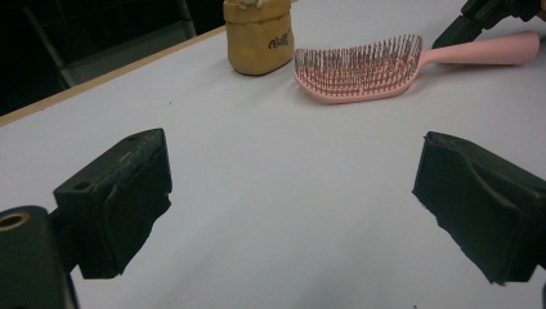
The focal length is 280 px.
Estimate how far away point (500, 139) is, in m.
0.203
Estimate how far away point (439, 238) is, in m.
0.150
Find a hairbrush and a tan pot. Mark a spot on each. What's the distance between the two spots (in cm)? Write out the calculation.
Hairbrush: pixel (359, 68), depth ~ 26.5 cm
Tan pot: pixel (258, 35), depth ~ 30.4 cm
Difference across the image ~ 11.0 cm
Depth difference = 30.4 - 26.5 = 3.9 cm
Total distance = sqrt(difference across the image**2 + depth difference**2) = sqrt(11.0**2 + 3.9**2) = 11.7 cm
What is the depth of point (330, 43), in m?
0.392
